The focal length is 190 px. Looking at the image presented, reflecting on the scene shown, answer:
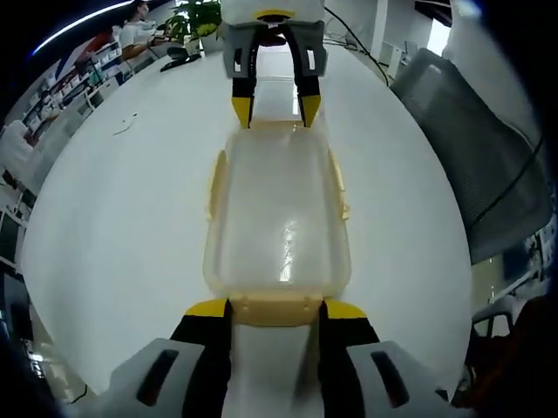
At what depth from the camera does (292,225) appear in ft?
0.502

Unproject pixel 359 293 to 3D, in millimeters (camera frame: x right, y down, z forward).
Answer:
(66, 62, 126)

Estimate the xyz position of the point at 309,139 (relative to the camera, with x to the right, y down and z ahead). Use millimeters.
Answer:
(38, -88, 200)

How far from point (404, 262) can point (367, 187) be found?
83mm

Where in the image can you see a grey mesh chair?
(472, 148)

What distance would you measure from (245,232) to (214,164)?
8.5 centimetres

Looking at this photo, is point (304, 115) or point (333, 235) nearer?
point (333, 235)

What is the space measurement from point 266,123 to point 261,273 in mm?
180

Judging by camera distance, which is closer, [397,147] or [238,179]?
[238,179]

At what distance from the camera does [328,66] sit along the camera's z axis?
1.141ft

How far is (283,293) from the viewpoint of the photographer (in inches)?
4.49

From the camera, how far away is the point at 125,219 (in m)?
0.160

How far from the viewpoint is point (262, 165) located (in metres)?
0.182

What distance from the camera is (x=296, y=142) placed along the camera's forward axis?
0.647 ft

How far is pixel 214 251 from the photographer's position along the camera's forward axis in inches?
5.69

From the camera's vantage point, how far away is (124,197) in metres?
0.175

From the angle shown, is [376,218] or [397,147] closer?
[376,218]

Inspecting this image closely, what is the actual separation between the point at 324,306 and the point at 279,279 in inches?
1.79
